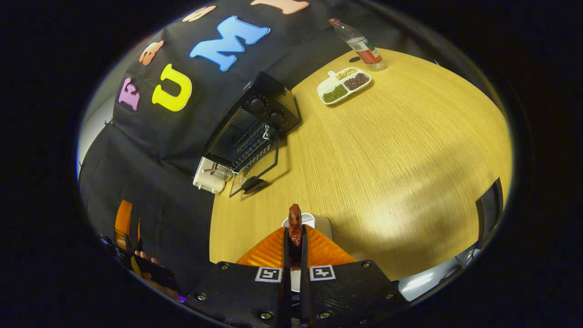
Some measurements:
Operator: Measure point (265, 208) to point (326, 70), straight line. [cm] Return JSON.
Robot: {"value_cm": 59.9}
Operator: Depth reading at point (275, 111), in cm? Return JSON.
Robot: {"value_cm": 35.3}
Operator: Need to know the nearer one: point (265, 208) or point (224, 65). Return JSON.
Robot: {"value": "point (265, 208)"}
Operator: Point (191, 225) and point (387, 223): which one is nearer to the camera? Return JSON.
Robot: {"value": "point (387, 223)"}
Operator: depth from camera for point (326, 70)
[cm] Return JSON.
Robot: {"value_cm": 45.7}
